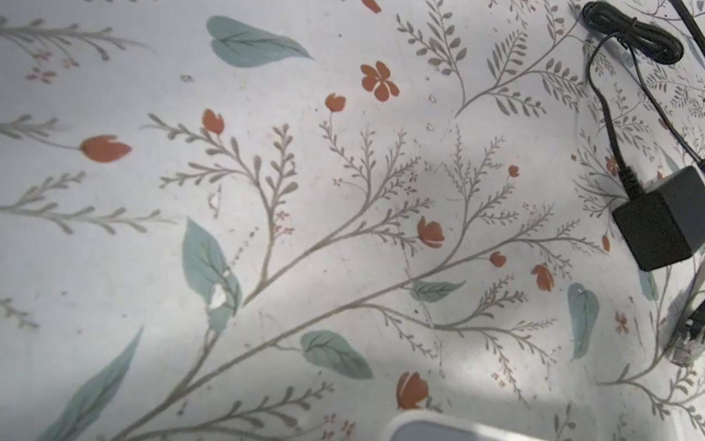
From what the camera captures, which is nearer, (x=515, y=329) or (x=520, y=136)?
(x=515, y=329)

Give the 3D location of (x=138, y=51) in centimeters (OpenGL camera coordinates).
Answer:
(-5.9, 4.4, -12.6)

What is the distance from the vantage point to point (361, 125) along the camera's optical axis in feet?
0.477

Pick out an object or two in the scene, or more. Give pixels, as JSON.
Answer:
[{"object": "loose clear network plug", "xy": [688, 331]}]

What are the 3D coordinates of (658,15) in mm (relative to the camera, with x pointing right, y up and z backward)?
(257, 161, -301)

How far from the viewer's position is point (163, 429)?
0.300 ft

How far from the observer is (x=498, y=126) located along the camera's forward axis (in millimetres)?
174

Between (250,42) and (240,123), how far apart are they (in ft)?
0.100

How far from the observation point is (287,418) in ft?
0.327

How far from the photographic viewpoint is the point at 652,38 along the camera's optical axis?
220 mm

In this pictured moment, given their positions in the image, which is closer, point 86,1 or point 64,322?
point 64,322

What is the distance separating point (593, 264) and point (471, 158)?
77mm

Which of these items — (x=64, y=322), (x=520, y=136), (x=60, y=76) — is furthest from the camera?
(x=520, y=136)

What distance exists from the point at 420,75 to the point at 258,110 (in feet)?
0.237

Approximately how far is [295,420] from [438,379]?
0.046m

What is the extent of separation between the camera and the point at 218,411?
9.6 centimetres

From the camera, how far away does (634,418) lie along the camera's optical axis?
13.8 cm

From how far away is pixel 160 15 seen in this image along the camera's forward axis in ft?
0.438
